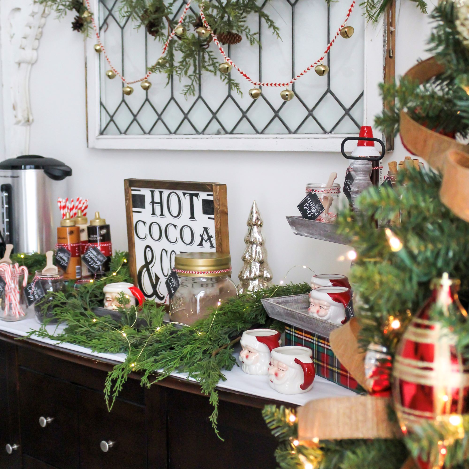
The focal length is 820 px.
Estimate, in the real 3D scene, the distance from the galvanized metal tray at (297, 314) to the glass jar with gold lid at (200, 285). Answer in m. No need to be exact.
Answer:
0.3 m
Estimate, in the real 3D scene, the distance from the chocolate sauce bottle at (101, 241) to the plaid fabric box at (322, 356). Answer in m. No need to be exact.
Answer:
0.7 m
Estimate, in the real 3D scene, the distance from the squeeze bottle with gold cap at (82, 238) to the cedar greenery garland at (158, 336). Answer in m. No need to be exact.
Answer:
0.5 m
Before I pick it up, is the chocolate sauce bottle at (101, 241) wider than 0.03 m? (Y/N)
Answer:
Y
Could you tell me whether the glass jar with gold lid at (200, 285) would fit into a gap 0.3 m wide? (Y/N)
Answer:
Y
